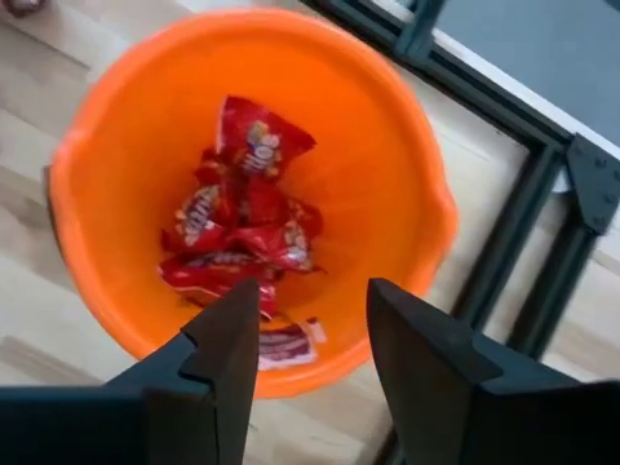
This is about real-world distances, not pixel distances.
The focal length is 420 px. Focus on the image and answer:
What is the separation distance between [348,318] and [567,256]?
8.89 inches

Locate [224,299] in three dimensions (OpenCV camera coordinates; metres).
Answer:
(-0.019, 0.014, 0.090)

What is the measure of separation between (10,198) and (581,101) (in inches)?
61.09

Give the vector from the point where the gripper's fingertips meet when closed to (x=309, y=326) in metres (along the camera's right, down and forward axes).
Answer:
(-0.005, 0.031, 0.113)

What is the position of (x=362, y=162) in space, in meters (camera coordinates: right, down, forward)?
(0.029, -0.040, 0.241)

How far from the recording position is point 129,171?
20.5 cm

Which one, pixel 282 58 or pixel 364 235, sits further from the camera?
pixel 364 235

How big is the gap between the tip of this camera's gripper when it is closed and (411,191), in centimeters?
11.2

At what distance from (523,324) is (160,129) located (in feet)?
0.998

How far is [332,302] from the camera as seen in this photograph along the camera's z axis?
23.4 cm

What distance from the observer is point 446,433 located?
0.072 m

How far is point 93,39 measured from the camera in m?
0.289

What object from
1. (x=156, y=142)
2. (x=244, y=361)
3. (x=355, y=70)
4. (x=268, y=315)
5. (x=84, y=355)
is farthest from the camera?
(x=84, y=355)

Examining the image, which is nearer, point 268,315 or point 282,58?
point 282,58

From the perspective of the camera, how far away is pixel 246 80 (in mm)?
218

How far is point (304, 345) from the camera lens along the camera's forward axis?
0.203 metres

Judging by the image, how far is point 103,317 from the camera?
16.4 centimetres

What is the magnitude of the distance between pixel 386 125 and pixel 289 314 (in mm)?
117

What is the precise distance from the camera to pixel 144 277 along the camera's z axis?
21.0 cm

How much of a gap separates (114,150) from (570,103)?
4.932 ft

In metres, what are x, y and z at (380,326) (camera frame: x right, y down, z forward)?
(0.016, 0.022, 0.099)

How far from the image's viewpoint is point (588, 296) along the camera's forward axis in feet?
1.187

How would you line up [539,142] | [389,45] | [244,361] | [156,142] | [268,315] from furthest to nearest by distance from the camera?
[539,142] > [389,45] > [268,315] > [156,142] > [244,361]

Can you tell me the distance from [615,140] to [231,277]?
153.9cm

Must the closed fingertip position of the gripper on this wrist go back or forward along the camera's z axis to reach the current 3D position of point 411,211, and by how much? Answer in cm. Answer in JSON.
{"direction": "forward", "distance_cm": 9.6}

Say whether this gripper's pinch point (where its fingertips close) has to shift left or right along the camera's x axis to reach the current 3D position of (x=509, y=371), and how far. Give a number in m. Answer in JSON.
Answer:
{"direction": "right", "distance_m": 0.026}

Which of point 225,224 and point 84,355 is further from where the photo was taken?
point 84,355
